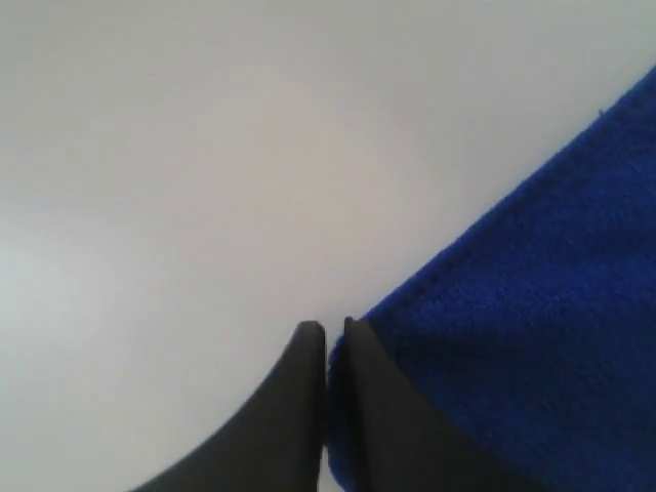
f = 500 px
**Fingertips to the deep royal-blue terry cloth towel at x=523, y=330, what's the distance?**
4.5 cm.

